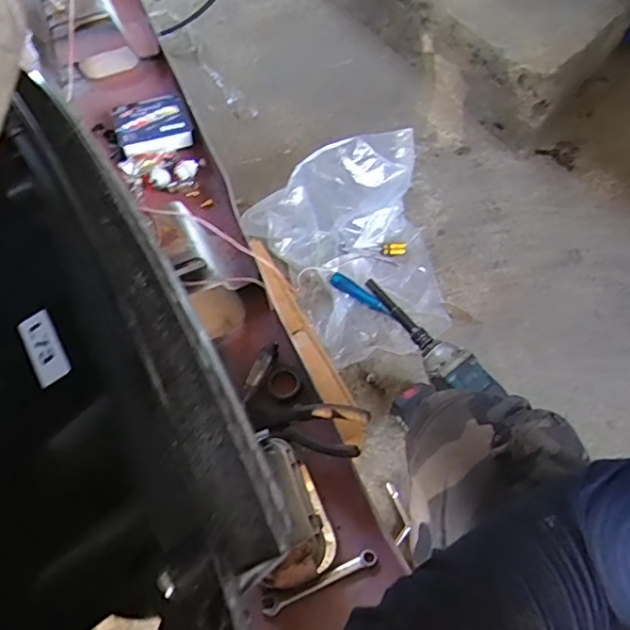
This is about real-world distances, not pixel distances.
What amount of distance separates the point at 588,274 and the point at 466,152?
1.220 ft

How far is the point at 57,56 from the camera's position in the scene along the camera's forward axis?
3.059 ft

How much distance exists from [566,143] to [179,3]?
3.472ft

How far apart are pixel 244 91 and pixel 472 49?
0.516 meters

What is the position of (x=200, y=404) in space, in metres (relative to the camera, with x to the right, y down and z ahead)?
(-0.029, 0.022, 0.135)

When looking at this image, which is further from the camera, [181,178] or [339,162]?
[339,162]

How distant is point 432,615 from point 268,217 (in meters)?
0.812

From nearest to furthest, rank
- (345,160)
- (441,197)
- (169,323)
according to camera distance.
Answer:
(169,323) < (345,160) < (441,197)

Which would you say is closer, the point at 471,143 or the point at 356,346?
the point at 356,346

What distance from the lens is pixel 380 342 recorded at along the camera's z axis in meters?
0.963

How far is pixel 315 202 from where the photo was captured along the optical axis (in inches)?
40.52

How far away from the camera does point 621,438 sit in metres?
0.891

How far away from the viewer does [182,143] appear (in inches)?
35.48

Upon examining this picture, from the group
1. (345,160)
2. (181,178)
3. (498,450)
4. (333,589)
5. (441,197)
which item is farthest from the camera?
(441,197)

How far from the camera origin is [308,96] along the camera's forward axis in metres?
1.335

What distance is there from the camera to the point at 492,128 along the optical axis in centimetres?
118.5

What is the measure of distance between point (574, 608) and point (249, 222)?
32.75 inches

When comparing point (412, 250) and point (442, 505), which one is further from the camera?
point (412, 250)

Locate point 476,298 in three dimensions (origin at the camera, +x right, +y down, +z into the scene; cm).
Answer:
(30.2, -3.0, 101.9)

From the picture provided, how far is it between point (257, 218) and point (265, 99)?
1.310ft

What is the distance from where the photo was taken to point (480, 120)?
3.870ft

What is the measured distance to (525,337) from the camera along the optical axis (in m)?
0.977

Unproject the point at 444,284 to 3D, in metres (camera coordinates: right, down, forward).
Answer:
(0.247, -0.058, 1.043)
